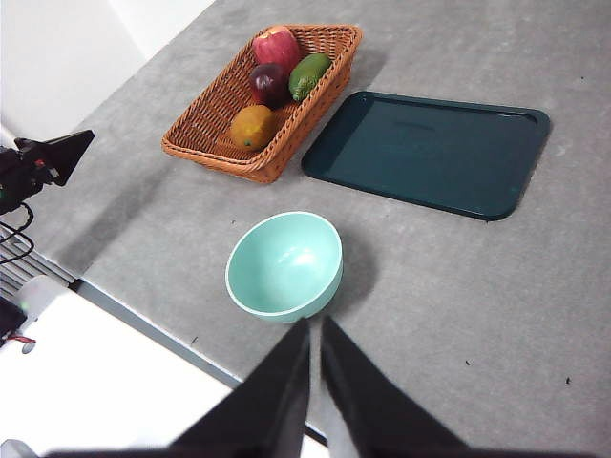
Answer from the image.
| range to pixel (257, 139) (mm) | 564 |
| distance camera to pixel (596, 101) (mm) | 487 |
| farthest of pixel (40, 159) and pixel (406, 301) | pixel (40, 159) |
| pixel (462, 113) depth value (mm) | 534 |
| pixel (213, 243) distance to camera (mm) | 535 |
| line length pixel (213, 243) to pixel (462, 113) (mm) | 348 |
